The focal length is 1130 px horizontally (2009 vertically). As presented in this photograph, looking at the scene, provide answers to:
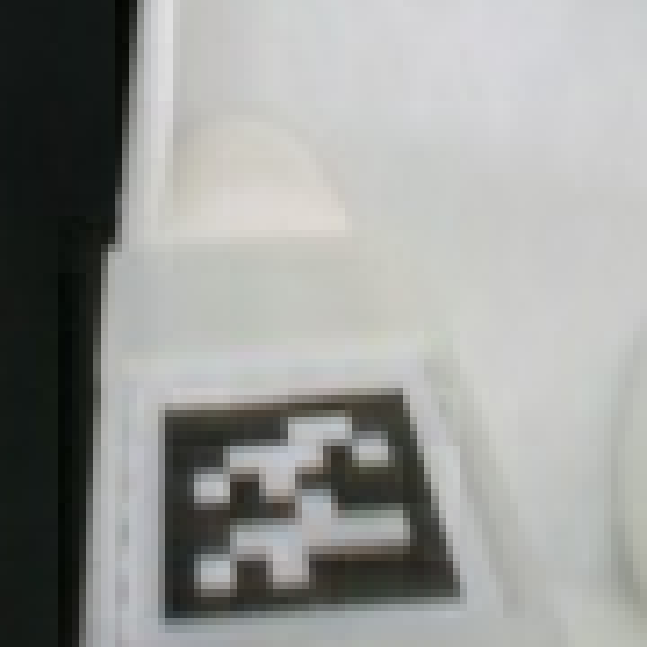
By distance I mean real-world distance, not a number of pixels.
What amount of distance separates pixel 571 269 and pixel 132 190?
6.3cm

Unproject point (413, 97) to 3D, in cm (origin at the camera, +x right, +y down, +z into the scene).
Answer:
(1.1, -1.6, 14.4)

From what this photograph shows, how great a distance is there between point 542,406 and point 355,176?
0.101 ft

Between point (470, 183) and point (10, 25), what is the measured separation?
2.34 inches

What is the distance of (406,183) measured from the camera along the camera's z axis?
0.478 feet

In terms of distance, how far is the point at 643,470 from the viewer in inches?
5.86

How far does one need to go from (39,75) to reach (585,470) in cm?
7.7

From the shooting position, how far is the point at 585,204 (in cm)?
15.0

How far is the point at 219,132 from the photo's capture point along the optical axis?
13.9cm

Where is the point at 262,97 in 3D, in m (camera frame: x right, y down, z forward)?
(-0.008, -0.016, 0.141)

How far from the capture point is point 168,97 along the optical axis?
4.50 inches

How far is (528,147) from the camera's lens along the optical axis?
0.484 ft

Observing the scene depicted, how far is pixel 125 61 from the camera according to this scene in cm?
14.1

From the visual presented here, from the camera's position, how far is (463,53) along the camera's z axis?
14.5cm

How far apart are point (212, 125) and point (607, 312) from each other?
0.054m

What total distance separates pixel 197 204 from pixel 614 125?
0.055 m

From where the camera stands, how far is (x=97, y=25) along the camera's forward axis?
0.140 metres

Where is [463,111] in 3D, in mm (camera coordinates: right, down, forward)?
(18, -15, 146)
